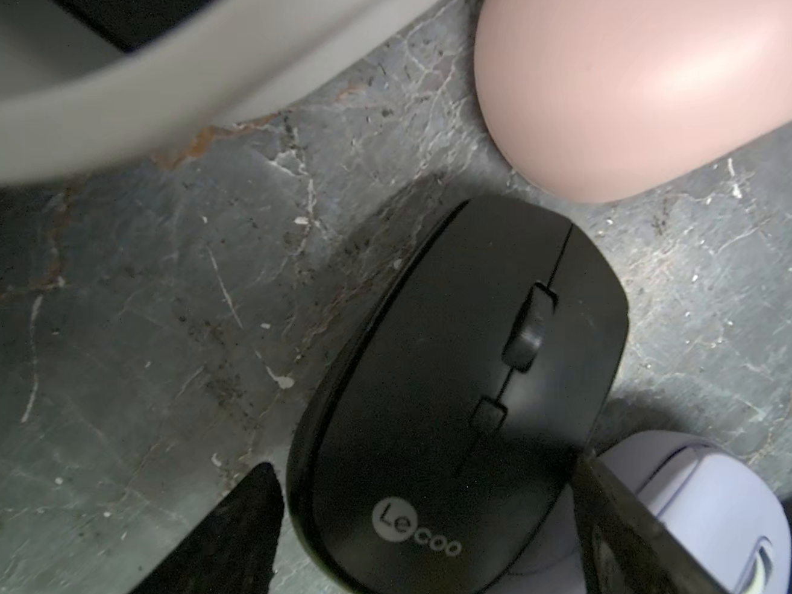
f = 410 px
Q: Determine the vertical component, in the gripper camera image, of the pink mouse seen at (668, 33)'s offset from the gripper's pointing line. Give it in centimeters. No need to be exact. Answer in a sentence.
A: Looking through the wrist camera, the vertical separation between the gripper's forward line and the pink mouse seen at (668, 33) is 9 cm up.
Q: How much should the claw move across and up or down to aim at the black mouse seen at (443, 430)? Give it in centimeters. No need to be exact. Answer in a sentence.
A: To line the gripper up with the black mouse seen at (443, 430), it should move 0 cm to the right and 2 cm up.
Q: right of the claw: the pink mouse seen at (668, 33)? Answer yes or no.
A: yes
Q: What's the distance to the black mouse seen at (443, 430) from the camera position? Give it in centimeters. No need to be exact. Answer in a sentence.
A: The distance between the lens and the black mouse seen at (443, 430) is 8 cm.
